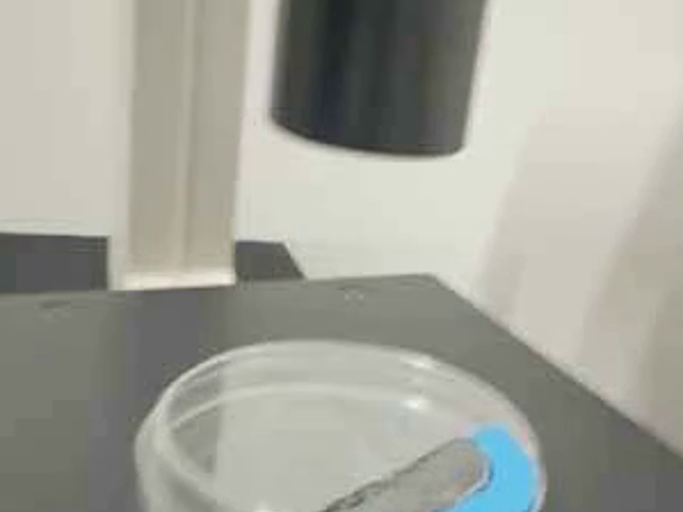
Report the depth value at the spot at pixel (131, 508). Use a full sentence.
Relative to the camera, the spot at pixel (131, 508) sits at a depth of 8.6 in.
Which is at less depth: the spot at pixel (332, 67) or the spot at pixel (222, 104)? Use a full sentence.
In the comparison between the spot at pixel (332, 67) and the spot at pixel (222, 104), the closer to the camera is the spot at pixel (332, 67).
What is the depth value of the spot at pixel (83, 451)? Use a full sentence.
The spot at pixel (83, 451) lies at roughly 9.4 in from the camera.
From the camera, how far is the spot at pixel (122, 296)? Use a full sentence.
The depth of the spot at pixel (122, 296) is 13.0 in.
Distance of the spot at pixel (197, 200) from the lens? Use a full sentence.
Judging by eye, the spot at pixel (197, 200) is 14.0 in from the camera.
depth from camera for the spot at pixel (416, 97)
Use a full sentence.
The spot at pixel (416, 97) has a depth from the camera of 8.8 in.
